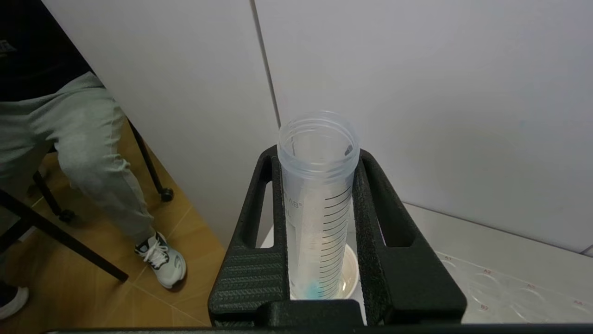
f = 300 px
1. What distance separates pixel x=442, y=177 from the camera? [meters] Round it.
Approximately 0.38 m.
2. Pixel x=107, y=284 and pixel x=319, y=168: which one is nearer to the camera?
Pixel x=319, y=168.
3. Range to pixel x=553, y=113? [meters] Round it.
Approximately 0.26 m.
